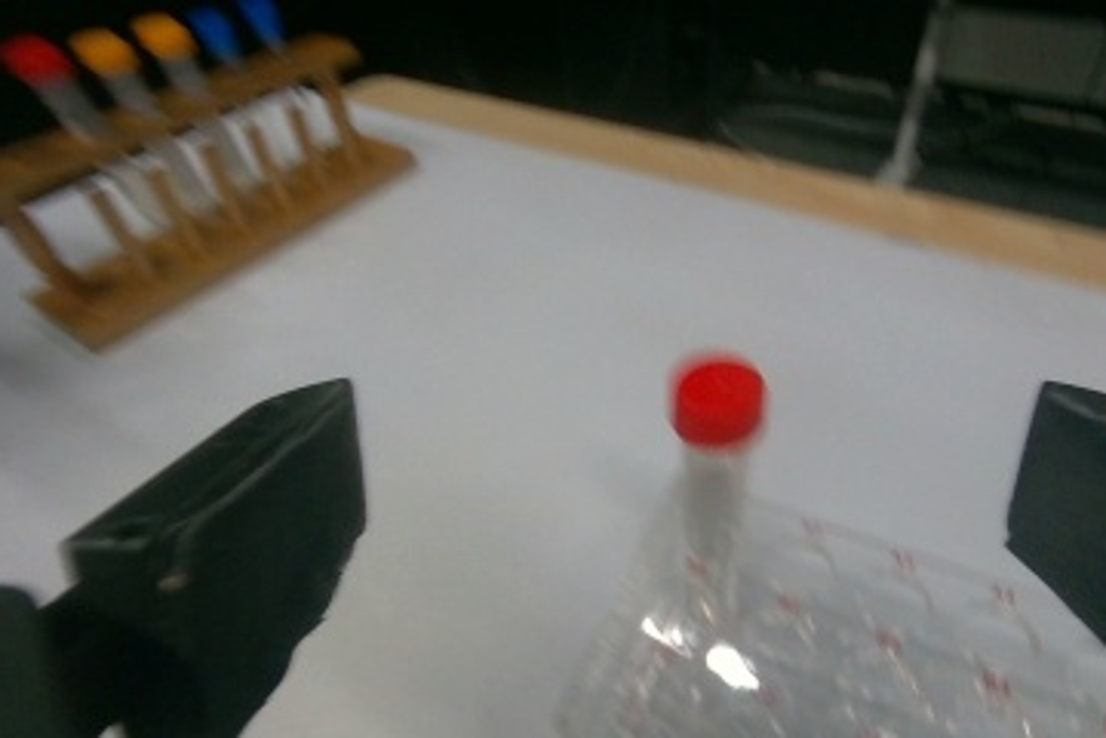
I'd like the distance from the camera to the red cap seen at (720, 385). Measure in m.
roughly 0.145 meters

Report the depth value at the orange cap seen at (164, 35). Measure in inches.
roughly 14.2 inches

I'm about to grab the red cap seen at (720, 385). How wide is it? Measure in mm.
roughly 19 millimeters

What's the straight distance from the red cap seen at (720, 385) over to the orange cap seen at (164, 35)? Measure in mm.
roughly 390 millimeters

